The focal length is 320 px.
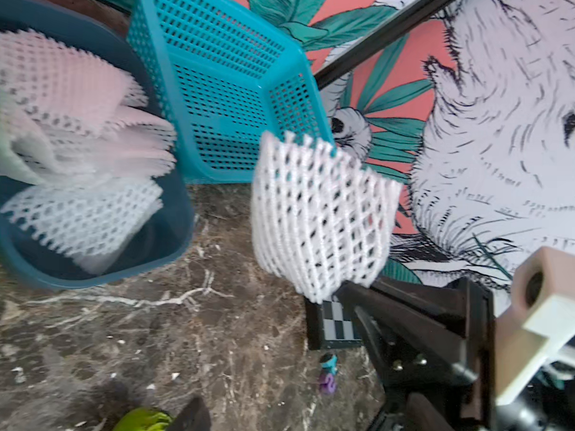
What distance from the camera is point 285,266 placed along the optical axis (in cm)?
20.0

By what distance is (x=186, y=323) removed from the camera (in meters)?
0.390

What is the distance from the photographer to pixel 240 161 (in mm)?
551

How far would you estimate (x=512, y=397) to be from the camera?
0.556 ft

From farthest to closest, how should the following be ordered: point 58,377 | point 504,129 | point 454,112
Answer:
point 454,112
point 504,129
point 58,377

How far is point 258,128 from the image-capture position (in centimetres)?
62.2

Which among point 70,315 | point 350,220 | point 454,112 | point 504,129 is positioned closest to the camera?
point 350,220

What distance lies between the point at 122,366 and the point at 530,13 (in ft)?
2.682

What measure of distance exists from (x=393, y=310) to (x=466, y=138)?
57.8 centimetres

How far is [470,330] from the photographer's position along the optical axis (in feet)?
0.622

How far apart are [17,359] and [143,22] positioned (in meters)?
0.320

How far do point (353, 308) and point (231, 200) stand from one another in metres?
0.344

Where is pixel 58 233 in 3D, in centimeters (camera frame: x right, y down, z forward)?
(-20.0, 1.5, 29.3)

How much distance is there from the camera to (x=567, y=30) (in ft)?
1.786

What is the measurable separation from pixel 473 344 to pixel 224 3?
1.623ft

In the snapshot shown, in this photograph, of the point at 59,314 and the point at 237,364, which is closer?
the point at 59,314

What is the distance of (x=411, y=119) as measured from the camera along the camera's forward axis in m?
0.710

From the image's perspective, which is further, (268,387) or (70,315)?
(268,387)

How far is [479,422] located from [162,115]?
36.6 cm

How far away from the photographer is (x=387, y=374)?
210 mm

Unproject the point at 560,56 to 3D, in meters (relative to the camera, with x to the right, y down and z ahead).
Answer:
(0.482, -0.261, 0.550)

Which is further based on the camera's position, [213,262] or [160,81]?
[213,262]

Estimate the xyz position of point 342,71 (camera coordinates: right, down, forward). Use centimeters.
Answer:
(13.6, -32.4, 78.6)
